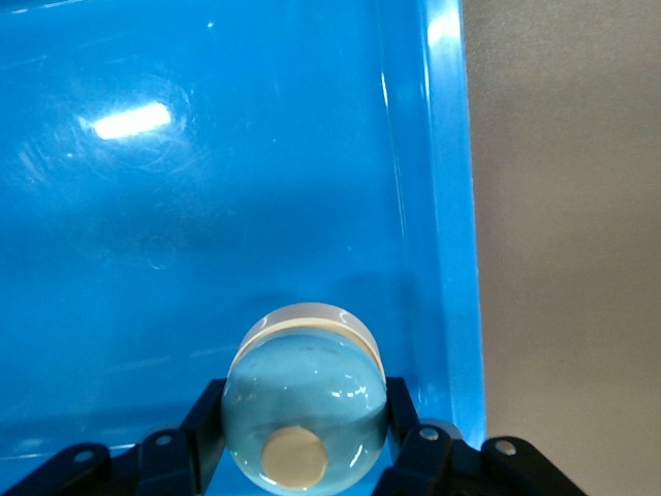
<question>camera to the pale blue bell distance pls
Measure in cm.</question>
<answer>From the viewpoint of this photo, the pale blue bell is 12.2 cm away.</answer>
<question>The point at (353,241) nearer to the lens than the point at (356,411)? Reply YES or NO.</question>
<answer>NO</answer>
